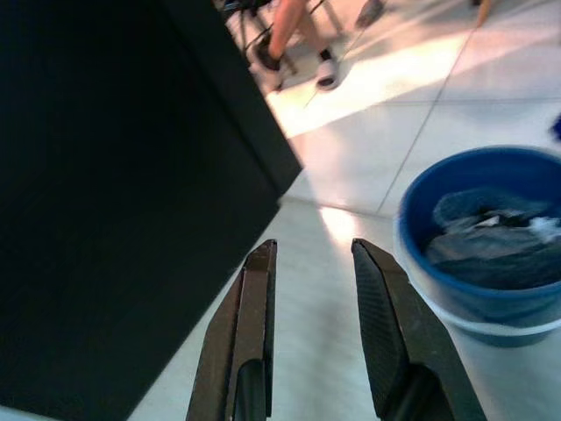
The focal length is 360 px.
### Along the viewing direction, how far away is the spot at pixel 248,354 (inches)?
3 inches

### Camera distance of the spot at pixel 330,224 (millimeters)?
1025 millimeters

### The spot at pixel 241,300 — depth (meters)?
0.08 meters

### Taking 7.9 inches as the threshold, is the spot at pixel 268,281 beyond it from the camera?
no

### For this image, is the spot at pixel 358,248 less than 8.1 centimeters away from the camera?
no

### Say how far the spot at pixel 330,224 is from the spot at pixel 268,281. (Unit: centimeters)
95 centimeters

